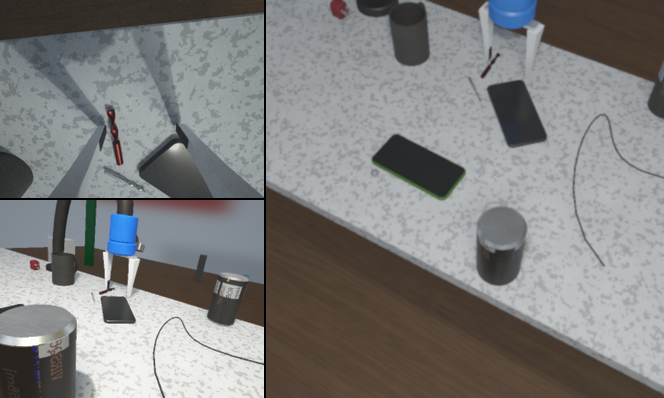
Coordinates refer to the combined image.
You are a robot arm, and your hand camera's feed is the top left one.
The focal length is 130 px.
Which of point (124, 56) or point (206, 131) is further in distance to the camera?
point (206, 131)

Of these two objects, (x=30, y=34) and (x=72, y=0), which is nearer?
(x=72, y=0)

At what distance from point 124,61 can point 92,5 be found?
0.68 meters

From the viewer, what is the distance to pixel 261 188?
18.0cm

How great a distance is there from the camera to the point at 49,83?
0.428 ft

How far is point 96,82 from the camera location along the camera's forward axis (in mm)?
131

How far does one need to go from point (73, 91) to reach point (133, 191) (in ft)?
0.52

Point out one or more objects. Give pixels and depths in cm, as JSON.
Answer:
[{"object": "phone", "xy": [175, 172], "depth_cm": 15.9}]

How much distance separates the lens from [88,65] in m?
0.12

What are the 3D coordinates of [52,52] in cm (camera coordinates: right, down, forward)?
(-7.5, -4.4, 12.1)

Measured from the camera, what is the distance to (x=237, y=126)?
5.82 inches

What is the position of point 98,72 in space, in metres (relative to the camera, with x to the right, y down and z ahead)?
(-0.033, -0.026, 0.127)

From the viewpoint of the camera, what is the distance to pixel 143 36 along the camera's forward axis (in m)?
0.12

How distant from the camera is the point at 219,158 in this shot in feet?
0.30

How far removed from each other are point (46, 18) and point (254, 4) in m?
1.04

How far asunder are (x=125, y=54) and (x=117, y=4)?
661 millimetres

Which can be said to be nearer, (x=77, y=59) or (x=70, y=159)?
(x=77, y=59)

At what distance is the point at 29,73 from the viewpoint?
127 mm
